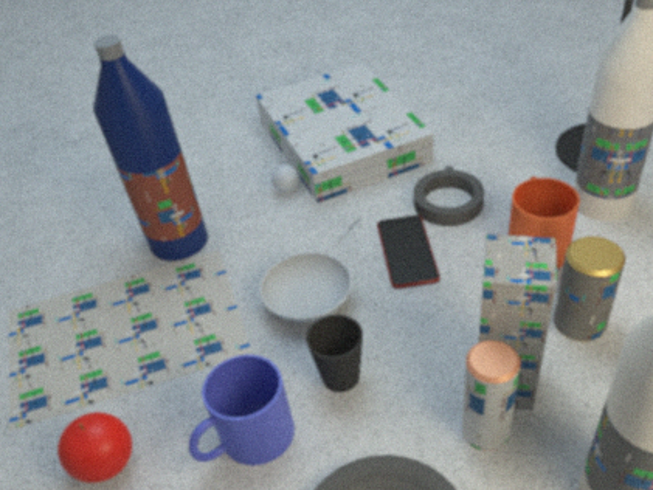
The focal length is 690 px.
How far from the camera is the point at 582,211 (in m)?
0.997

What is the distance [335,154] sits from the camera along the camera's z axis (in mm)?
1079

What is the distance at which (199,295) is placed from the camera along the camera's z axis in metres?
0.964

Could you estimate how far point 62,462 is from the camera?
73.0 centimetres

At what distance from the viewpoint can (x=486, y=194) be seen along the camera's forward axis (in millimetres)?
1058

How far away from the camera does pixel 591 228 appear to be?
3.203ft

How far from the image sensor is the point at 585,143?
94.3 cm

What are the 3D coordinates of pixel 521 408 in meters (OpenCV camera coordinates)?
(0.223, 0.187, 0.765)

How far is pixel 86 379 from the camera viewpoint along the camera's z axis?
2.875 feet

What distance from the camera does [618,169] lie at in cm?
92.4
